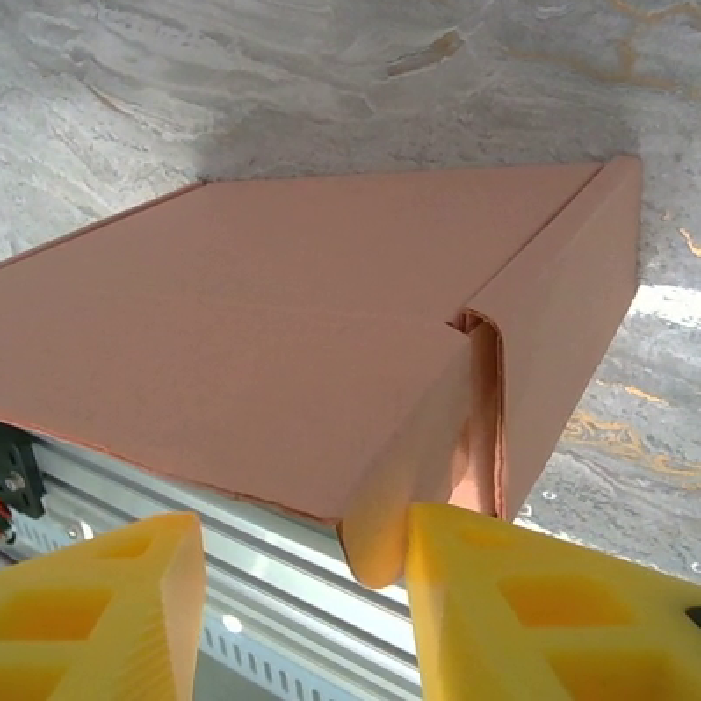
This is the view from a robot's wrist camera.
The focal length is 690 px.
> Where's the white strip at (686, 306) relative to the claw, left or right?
right
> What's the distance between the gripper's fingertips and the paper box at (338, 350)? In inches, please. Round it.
1 in
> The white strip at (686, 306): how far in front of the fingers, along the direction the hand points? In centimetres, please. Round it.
9 cm
